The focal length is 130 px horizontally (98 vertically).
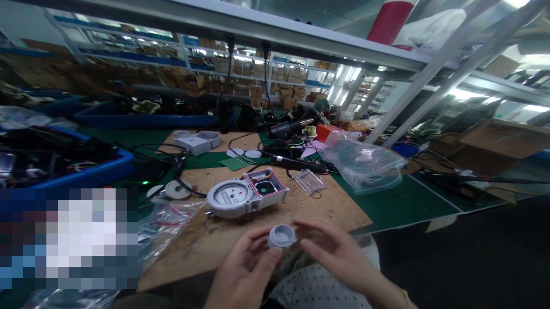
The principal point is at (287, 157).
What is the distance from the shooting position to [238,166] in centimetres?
45.6

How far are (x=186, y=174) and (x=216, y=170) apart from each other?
8.1 centimetres

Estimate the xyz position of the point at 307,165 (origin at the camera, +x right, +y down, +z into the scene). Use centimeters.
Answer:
(6.8, 3.8, 45.5)

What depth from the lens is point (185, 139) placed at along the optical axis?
0.48 m

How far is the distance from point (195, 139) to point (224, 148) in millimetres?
110

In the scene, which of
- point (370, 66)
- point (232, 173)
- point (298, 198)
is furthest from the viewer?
point (370, 66)

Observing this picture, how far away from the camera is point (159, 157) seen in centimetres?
42.9

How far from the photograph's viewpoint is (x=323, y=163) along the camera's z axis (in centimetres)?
54.9

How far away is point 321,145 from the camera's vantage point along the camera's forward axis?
0.68 m

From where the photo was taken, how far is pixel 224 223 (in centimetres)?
28.9

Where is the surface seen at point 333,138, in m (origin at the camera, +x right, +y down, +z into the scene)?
(0.200, -0.106, 0.576)

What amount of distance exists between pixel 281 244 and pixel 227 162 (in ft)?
1.28

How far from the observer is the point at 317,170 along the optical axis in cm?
46.7

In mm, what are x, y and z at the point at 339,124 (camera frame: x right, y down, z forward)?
(329, -276, 845)

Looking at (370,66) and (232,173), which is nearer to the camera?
(232,173)

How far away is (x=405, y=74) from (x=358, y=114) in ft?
1.13

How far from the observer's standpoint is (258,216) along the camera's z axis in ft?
1.03

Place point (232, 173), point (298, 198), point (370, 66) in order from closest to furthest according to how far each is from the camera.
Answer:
point (298, 198) < point (232, 173) < point (370, 66)

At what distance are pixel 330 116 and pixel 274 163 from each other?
34.60 inches

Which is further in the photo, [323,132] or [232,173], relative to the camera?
[323,132]

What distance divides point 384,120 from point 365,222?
54.7 cm

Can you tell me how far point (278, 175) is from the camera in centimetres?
44.7
